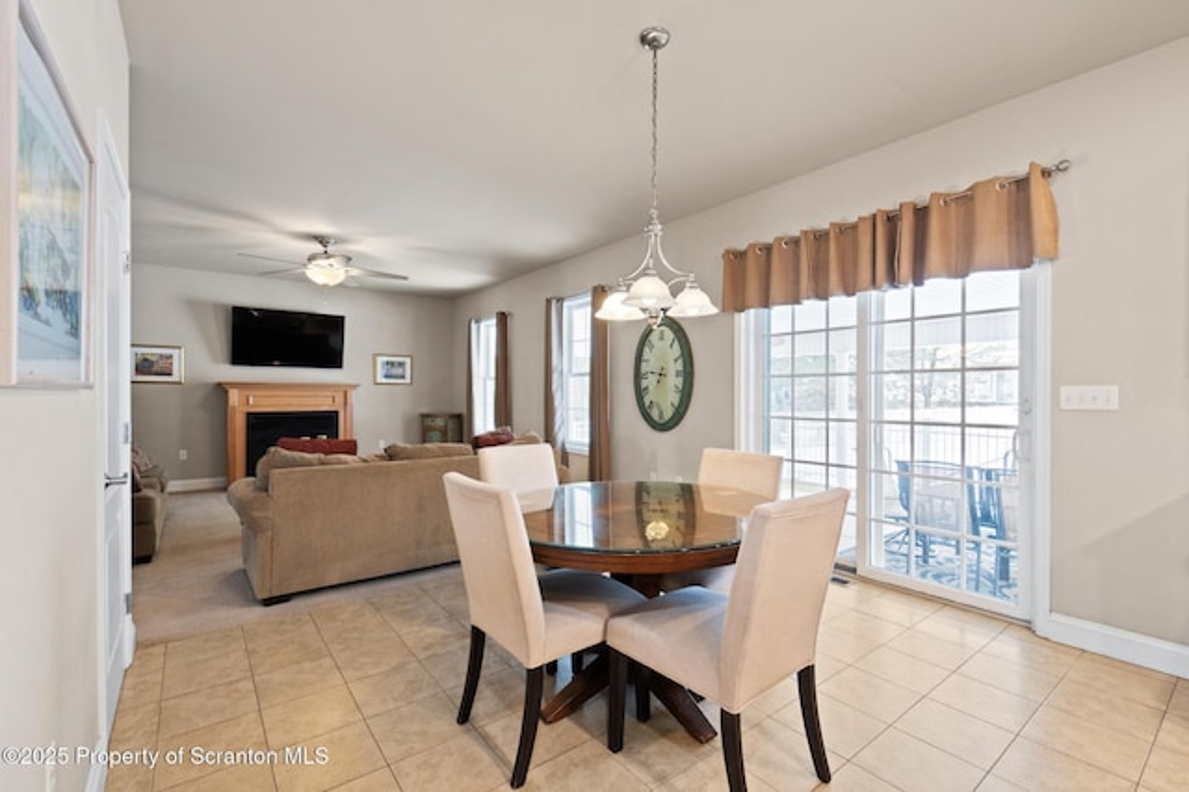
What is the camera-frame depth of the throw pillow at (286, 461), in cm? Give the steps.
Opposite edges: (256, 487), (318, 455)
Actual size across the view: about 40.5 cm
Size in pixels = sqrt((318 - 256)^2 + (487 - 455)^2) = 70 px
Focal length: about 540 px
Distance = focal length * actual size / size in pixels = 540 * 40.5 / 70 = 312.4 cm
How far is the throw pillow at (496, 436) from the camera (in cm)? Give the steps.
Opposite edges: (471, 442), (513, 434)
Actual size across the view: about 35.3 cm
Size in pixels = sqrt((513 - 471)^2 + (442 - 434)^2) = 43 px
Distance = focal length * actual size / size in pixels = 540 * 35.3 / 43 = 443.3 cm
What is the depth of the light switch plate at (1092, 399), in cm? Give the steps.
Opposite edges: (1059, 398), (1119, 398)
Actual size across the view: about 28.0 cm
Size in pixels = 1119 - 1059 = 60 px
Distance = focal length * actual size / size in pixels = 540 * 28.0 / 60 = 252.0 cm
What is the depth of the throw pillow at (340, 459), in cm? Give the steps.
Opposite edges: (320, 460), (365, 459)
Actual size across the view: about 27.1 cm
Size in pixels = sqrt((365 - 320)^2 + (460 - 459)^2) = 45 px
Distance = focal length * actual size / size in pixels = 540 * 27.1 / 45 = 325.2 cm
